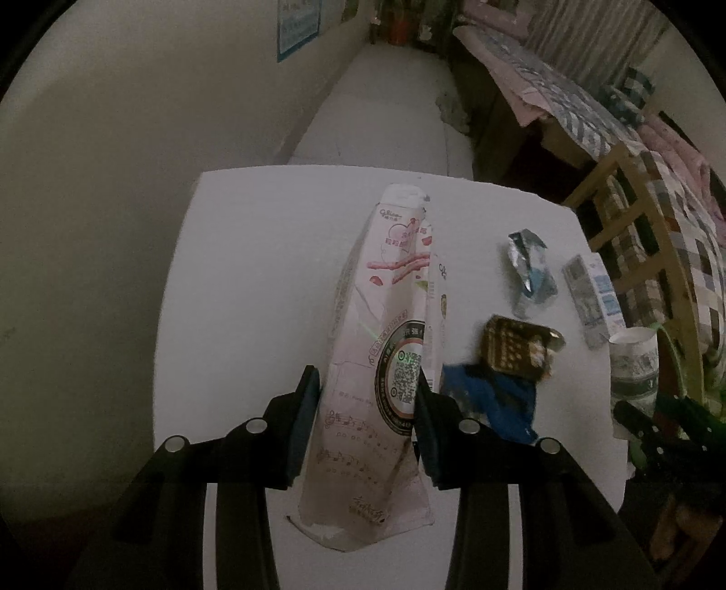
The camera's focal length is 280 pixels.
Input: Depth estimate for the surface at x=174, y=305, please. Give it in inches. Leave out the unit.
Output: 8.1
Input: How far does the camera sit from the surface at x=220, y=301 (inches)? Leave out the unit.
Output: 8.4
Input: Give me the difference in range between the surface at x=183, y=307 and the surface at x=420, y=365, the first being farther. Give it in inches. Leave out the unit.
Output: 4.1
